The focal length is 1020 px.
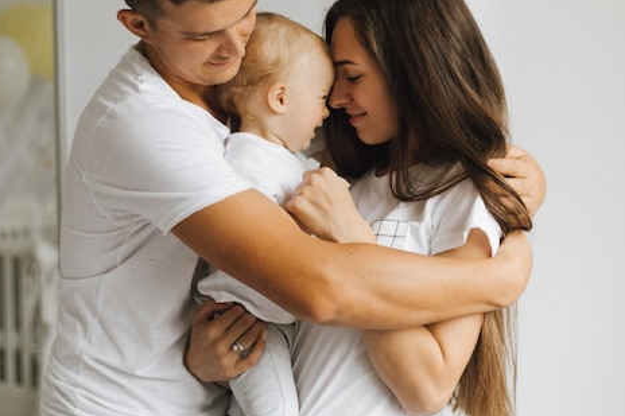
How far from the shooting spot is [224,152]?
169 cm

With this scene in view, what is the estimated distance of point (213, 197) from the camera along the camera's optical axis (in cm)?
147

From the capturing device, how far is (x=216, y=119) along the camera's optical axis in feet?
5.77

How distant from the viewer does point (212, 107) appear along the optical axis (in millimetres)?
1779

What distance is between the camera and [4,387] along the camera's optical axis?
2.78 metres

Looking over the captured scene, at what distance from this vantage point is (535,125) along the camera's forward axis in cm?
243

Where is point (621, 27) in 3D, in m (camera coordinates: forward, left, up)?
(2.37, -0.72, 0.42)

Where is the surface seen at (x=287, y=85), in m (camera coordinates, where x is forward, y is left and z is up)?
(1.72, 0.04, 0.21)

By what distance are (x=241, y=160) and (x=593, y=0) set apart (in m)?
1.13

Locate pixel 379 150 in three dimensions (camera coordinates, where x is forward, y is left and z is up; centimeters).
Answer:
(198, -13, 11)

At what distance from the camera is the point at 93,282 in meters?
1.72

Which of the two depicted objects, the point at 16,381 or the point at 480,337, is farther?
the point at 16,381

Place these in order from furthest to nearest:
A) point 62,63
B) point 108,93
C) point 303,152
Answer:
point 62,63 > point 303,152 > point 108,93

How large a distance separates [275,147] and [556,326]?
1.07 metres

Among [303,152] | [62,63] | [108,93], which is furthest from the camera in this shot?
[62,63]

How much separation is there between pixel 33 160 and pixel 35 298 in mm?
373

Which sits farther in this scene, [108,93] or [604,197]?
[604,197]

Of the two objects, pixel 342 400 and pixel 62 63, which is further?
pixel 62 63

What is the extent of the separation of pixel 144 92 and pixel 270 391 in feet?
1.72

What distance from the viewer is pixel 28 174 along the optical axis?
2.76 metres

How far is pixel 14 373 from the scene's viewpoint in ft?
9.11

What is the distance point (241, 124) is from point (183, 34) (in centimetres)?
23

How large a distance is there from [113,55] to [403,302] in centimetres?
144
